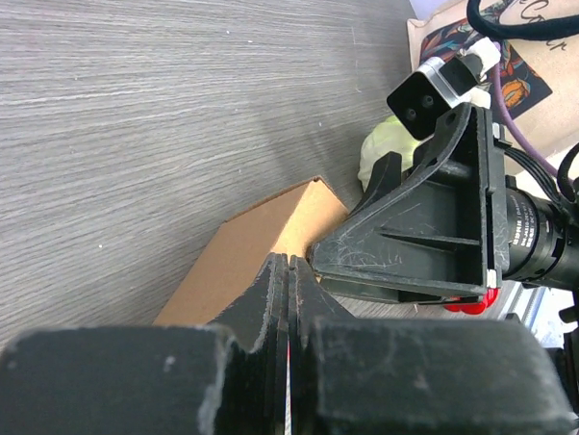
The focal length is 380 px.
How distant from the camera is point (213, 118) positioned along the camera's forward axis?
0.262 meters

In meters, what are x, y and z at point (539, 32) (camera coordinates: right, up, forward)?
(0.212, 0.157, 0.316)

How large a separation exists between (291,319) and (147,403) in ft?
0.187

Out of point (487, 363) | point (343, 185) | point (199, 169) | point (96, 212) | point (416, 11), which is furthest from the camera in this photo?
point (416, 11)

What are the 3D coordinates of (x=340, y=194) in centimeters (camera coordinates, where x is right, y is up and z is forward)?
(4.5, 2.0, 33.0)

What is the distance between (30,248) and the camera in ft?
0.554

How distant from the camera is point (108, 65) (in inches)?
8.70

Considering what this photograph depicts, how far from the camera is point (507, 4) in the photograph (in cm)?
35.8

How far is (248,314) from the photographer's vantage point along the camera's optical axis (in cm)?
8.9

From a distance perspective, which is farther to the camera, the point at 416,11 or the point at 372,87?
the point at 416,11

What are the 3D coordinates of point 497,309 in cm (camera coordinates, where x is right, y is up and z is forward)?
(27.4, -12.1, 48.7)

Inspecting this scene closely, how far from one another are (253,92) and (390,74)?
0.250 metres

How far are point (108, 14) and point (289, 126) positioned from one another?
0.477 ft

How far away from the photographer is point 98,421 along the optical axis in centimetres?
2.9

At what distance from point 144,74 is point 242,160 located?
0.268 feet

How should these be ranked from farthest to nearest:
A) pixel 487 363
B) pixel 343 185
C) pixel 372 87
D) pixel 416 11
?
pixel 416 11, pixel 372 87, pixel 343 185, pixel 487 363

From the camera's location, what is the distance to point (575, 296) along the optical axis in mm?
249

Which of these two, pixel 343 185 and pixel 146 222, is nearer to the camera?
pixel 146 222

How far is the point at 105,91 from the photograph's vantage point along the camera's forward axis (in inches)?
8.45

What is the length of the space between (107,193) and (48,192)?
0.027 meters

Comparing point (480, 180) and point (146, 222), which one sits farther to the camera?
point (146, 222)

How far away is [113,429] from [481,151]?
0.196 meters

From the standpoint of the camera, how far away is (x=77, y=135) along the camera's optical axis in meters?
0.197
